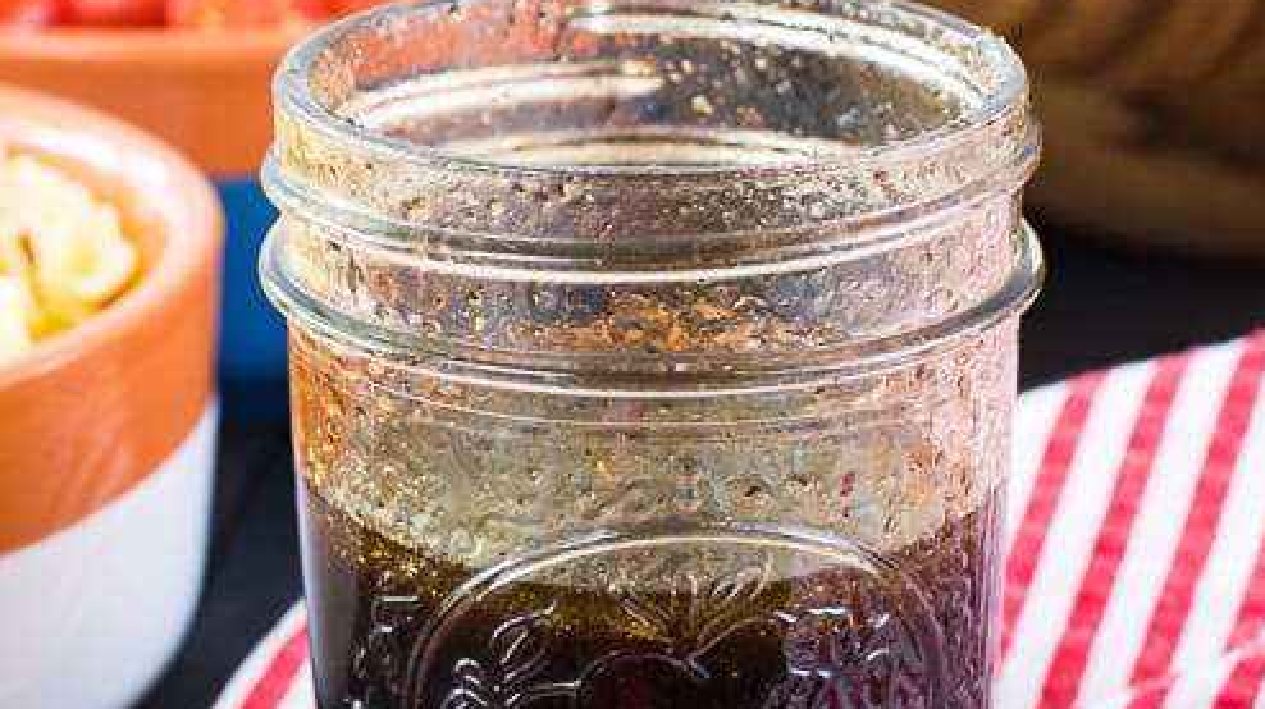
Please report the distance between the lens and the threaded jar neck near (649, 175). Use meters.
0.373 m

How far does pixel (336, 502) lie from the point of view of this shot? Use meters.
0.391 m

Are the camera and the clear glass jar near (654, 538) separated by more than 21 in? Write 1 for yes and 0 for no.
0

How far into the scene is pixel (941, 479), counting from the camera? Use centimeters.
38.5 cm

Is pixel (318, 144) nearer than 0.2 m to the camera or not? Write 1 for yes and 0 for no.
0

